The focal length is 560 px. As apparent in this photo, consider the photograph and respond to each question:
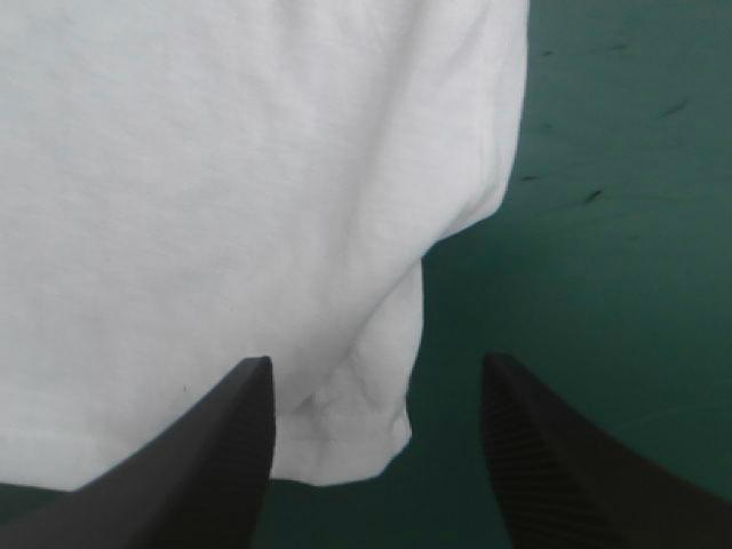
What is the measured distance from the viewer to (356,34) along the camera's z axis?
0.154 m

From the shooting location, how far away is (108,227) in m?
0.171

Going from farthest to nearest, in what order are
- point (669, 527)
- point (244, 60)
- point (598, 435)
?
point (244, 60)
point (598, 435)
point (669, 527)

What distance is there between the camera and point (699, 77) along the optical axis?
157mm

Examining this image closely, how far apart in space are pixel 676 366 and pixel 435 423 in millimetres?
75

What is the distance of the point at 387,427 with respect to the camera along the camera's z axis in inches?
6.47

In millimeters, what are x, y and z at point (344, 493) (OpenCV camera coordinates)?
(-7, 80, 186)

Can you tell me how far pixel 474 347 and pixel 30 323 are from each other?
138mm

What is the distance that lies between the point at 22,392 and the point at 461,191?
0.152 meters

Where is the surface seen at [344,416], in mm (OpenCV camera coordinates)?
(-6, 50, 166)

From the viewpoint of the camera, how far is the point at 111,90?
0.162 meters

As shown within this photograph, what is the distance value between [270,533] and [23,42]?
0.555ft

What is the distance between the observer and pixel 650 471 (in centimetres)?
7.5

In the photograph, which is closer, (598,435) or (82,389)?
(598,435)

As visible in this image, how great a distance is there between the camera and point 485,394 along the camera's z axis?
0.381 feet

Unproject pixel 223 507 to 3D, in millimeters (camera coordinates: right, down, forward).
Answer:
(-22, 40, 87)

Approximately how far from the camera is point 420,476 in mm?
183

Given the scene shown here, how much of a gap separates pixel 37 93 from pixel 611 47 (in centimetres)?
16.2

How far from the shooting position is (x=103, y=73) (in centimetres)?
16.1

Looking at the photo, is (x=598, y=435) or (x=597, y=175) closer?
(x=598, y=435)

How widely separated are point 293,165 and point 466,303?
6.6 centimetres

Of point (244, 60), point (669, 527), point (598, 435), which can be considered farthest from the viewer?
point (244, 60)
